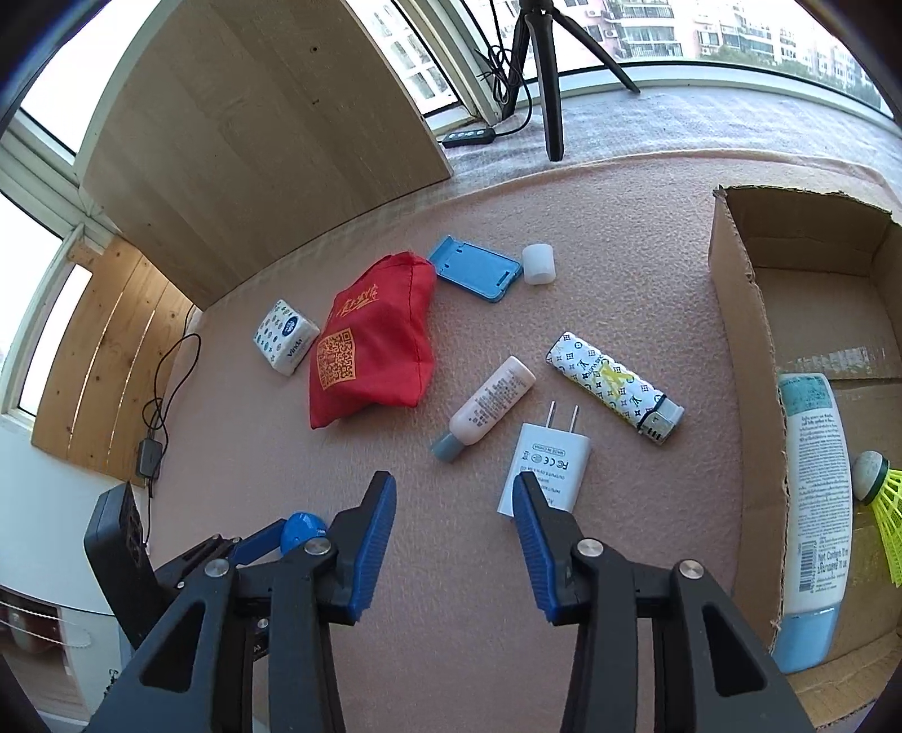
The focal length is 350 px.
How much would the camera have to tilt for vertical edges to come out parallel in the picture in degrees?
53 deg
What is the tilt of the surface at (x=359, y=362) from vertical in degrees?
69 deg
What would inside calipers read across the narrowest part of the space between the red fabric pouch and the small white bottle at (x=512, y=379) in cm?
2.7 cm
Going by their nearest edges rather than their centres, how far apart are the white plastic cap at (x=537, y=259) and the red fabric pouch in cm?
6.0 cm
